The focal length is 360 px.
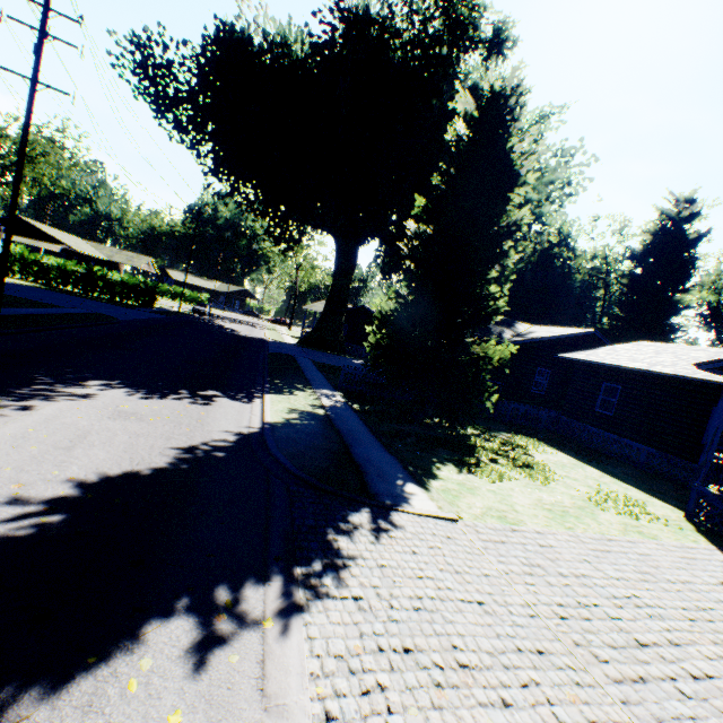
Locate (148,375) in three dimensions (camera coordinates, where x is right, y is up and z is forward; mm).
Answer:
(-6894, -457, 11703)

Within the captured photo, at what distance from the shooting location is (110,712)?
253 centimetres

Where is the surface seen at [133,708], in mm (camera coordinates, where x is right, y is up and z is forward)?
(-1627, -2483, 2584)

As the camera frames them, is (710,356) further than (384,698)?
Yes

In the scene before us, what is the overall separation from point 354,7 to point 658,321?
42.0 metres

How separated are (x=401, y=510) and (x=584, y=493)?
7.39 metres

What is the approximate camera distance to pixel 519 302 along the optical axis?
137ft

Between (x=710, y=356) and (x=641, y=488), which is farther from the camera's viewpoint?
(x=710, y=356)

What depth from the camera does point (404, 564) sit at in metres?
4.99

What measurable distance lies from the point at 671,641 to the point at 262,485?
6284 mm

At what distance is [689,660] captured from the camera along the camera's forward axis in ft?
15.0

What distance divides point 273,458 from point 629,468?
54.9ft

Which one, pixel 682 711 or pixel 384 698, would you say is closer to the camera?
pixel 384 698

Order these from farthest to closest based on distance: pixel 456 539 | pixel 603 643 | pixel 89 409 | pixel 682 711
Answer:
pixel 89 409 → pixel 456 539 → pixel 603 643 → pixel 682 711

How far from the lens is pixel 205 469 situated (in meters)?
6.37

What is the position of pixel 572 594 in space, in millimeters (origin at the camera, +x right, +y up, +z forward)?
(3130, -3466, 5371)

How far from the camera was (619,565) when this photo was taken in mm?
6676

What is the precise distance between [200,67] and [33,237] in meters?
33.2

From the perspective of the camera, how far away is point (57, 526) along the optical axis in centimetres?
414

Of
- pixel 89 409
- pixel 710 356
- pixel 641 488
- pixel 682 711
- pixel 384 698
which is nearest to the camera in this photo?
pixel 384 698

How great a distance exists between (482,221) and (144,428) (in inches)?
490

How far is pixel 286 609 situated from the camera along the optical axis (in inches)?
149

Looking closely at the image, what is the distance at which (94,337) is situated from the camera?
15844 mm
